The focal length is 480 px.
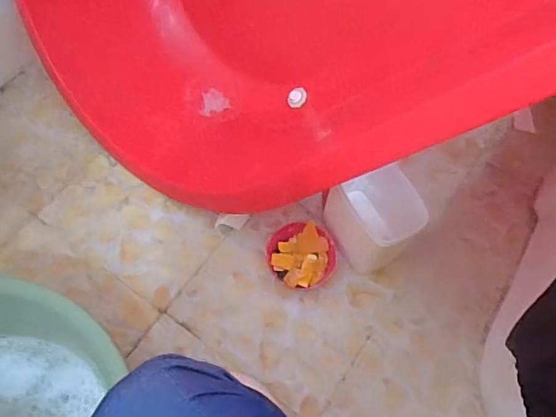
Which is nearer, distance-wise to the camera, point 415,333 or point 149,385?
point 149,385

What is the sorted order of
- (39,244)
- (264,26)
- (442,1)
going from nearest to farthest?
1. (442,1)
2. (39,244)
3. (264,26)

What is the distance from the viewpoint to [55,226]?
851 mm

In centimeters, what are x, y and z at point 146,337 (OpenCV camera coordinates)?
(-21.4, 20.9, 78.0)

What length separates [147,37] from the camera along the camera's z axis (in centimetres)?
96.2

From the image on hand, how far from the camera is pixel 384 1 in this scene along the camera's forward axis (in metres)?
0.819

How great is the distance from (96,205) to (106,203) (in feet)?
0.058

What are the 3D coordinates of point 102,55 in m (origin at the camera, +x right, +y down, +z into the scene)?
(-0.338, -0.294, 0.926)

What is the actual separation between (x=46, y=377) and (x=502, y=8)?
0.848 metres

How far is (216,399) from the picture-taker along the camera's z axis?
33.2cm

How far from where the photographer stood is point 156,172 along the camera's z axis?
90.0cm

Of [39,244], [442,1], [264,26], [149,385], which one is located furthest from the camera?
[264,26]

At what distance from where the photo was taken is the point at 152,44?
3.177 feet

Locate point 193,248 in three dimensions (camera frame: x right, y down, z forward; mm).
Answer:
(-150, 71, 853)

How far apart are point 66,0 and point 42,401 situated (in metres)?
0.673

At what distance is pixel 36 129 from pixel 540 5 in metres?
0.864

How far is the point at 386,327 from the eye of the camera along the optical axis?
807 mm

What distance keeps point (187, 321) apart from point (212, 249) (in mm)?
131

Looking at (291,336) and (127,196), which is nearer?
(291,336)

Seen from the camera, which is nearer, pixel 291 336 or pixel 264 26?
pixel 291 336

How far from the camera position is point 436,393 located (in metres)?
0.765

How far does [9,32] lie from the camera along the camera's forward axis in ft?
3.004

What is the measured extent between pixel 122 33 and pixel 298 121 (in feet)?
1.269
